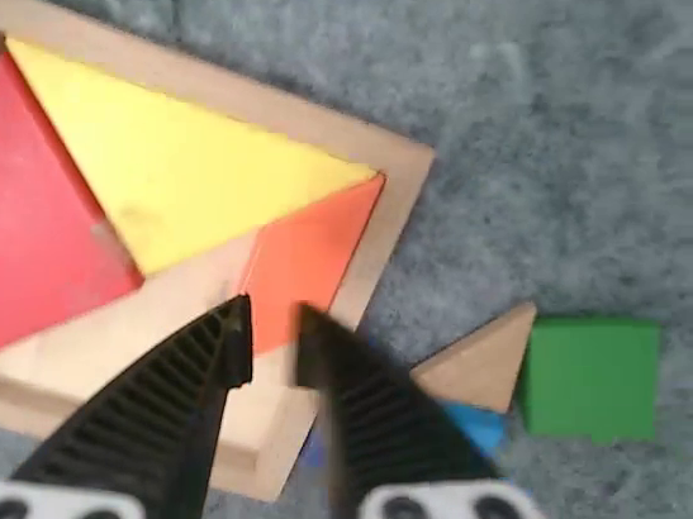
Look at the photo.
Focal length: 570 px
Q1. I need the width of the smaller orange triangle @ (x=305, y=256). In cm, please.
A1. 2.6

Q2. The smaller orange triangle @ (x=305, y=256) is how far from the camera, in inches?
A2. 6.2

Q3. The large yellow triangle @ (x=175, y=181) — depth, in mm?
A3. 151

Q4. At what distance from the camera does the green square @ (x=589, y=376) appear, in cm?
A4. 16.8

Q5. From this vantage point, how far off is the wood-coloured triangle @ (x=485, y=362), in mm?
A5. 170

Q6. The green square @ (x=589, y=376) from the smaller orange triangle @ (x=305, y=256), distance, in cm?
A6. 9.1

